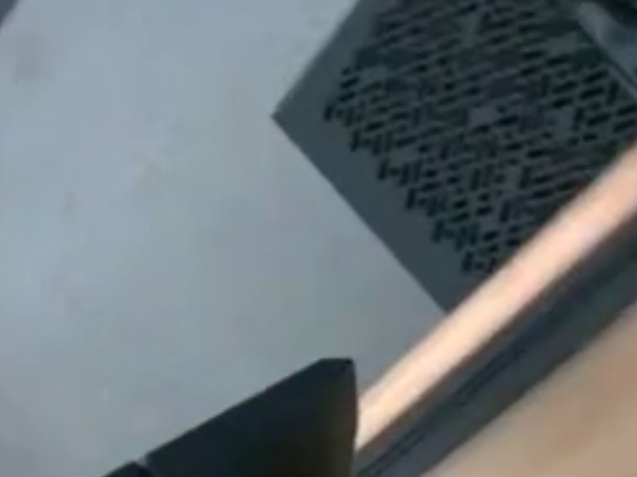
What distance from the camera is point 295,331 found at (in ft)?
4.497

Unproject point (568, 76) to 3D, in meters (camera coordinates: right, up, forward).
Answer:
(0.159, 0.105, 0.514)

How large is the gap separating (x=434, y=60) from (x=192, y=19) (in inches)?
36.86

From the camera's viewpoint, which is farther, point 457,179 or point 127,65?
point 127,65

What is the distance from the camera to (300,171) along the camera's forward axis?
4.386ft

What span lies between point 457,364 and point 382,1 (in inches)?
15.17

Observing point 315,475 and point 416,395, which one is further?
point 416,395

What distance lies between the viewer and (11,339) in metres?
1.752

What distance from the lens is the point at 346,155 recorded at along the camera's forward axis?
2.025 feet

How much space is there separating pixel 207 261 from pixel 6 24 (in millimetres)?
606

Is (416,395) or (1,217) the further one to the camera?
(1,217)

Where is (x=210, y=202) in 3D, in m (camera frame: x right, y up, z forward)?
(-0.166, 0.059, 1.445)

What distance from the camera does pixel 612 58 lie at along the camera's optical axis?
200mm

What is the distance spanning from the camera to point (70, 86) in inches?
63.01

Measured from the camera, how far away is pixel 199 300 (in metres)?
1.479

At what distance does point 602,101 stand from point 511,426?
11.89 inches

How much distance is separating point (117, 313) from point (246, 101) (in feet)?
1.532

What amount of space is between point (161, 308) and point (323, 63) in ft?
3.201

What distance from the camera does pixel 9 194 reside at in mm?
1716

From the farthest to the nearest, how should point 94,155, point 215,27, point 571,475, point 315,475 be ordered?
point 94,155 > point 215,27 > point 571,475 > point 315,475

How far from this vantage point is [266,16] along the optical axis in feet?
4.433

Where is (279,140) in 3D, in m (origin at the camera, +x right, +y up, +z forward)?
(-0.052, 0.153, 1.355)

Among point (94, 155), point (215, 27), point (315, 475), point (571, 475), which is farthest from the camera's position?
point (94, 155)
